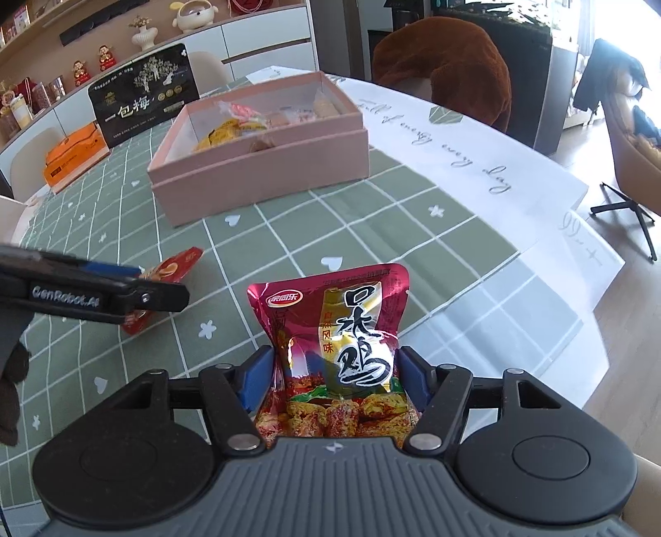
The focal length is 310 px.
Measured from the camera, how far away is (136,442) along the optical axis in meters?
0.048

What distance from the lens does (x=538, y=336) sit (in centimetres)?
16.4

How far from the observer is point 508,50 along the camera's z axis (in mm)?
1236

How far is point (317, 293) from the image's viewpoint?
0.479ft

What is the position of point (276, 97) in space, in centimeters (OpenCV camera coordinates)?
(-8.1, -25.2, 36.8)

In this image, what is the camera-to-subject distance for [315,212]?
0.842 ft

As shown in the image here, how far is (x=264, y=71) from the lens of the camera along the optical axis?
1.948 ft

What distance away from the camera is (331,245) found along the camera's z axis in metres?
0.230

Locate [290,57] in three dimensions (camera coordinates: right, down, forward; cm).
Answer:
(-21.3, -106.8, 119.1)

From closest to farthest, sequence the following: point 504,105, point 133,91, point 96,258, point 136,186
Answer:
point 96,258
point 136,186
point 133,91
point 504,105

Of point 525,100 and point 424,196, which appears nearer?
point 424,196

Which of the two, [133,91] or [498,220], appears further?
[133,91]

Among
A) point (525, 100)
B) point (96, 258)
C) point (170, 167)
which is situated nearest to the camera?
point (170, 167)

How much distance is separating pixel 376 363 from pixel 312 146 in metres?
0.195

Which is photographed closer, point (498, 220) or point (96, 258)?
point (498, 220)

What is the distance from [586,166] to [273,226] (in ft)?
8.198

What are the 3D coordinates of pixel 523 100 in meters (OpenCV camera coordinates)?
(1.153, -1.091, 1.384)

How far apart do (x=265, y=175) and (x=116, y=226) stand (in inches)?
7.87

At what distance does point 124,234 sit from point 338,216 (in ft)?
0.776

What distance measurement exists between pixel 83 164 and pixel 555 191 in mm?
775

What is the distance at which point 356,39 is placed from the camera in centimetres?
244.7

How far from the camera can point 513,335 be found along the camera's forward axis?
16.8cm

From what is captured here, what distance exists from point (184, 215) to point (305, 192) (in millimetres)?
117
